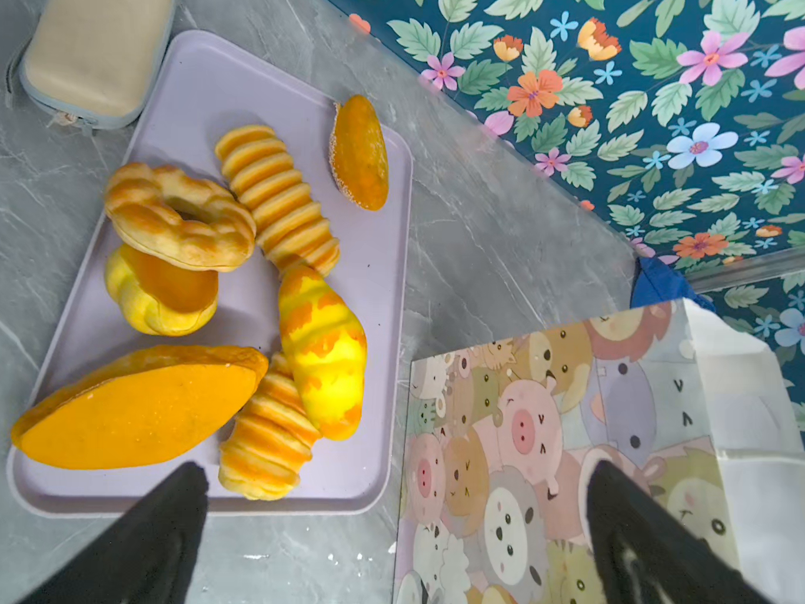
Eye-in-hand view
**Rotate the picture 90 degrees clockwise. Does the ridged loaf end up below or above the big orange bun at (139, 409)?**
Below

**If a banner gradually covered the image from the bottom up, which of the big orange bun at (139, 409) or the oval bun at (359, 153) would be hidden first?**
The big orange bun

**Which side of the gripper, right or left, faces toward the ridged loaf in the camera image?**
Left

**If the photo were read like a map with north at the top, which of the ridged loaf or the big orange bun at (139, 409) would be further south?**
The big orange bun

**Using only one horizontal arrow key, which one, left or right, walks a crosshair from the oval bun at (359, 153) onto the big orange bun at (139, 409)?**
Left

